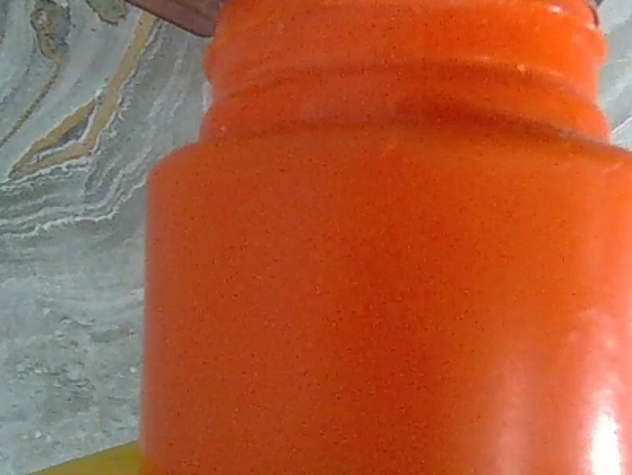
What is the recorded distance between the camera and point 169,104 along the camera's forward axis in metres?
0.114

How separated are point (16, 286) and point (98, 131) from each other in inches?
1.42

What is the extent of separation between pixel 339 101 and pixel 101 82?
7.0 centimetres

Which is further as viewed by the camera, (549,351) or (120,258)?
(120,258)

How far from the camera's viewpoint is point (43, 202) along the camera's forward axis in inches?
4.78

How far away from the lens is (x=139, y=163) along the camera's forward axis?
117 mm

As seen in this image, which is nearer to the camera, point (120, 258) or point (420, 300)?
point (420, 300)

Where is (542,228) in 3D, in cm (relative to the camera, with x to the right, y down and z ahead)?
(1.9, -0.1, 5.1)

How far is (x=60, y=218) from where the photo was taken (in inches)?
4.81

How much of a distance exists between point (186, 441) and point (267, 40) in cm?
3.8

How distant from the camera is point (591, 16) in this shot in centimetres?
6.4

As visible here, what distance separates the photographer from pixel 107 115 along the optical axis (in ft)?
0.378

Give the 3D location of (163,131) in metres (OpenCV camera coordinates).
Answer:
(-0.027, -0.019, 0.115)

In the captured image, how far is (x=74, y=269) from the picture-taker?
125 mm

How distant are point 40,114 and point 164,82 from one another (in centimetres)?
2.3

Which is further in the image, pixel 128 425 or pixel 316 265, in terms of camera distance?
pixel 128 425

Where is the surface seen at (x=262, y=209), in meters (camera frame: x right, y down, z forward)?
(-0.004, -0.002, 0.054)

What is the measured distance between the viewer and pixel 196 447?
5.6cm

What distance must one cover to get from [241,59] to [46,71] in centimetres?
6.5

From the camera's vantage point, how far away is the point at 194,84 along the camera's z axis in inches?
4.41
